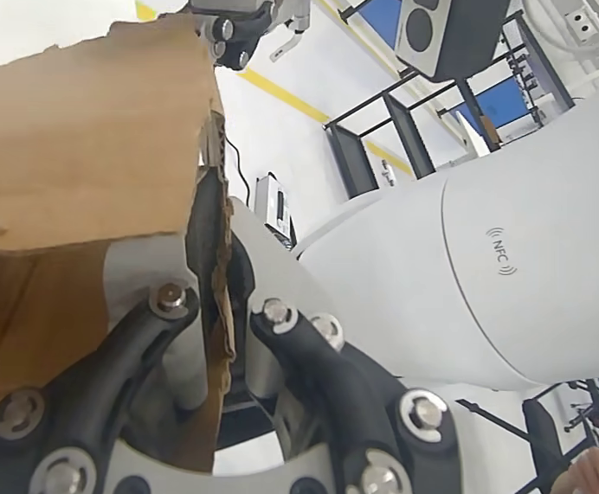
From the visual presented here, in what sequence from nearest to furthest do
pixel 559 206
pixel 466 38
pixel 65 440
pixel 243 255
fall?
1. pixel 65 440
2. pixel 243 255
3. pixel 466 38
4. pixel 559 206

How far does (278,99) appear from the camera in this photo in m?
2.085

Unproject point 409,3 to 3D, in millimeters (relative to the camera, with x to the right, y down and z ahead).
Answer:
(50, -110, 185)

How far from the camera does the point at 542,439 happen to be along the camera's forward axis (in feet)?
6.625

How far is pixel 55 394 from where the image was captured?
2.73 inches

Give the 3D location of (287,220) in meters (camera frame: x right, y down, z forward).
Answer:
(-0.047, -0.106, 1.648)

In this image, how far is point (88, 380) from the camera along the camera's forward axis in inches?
2.78

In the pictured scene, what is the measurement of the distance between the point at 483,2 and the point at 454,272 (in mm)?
241

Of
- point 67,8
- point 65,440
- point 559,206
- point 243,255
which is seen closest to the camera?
point 65,440

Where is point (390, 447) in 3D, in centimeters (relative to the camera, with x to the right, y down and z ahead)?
(1.4, 3.1, 7.0)

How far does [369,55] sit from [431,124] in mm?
923

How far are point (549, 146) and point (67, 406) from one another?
39.1cm

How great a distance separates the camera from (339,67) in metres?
3.057

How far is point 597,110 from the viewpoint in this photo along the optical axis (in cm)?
33.3

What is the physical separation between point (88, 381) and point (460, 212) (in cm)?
35.9

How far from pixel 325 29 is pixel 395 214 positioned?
3.217 meters

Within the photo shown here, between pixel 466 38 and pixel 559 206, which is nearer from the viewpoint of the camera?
pixel 466 38

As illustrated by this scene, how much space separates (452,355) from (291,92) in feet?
6.850

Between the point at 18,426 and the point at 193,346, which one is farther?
the point at 193,346

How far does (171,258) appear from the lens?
0.320ft

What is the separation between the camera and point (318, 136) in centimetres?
231.0

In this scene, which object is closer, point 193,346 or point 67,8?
point 193,346

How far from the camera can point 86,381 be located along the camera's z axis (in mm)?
71
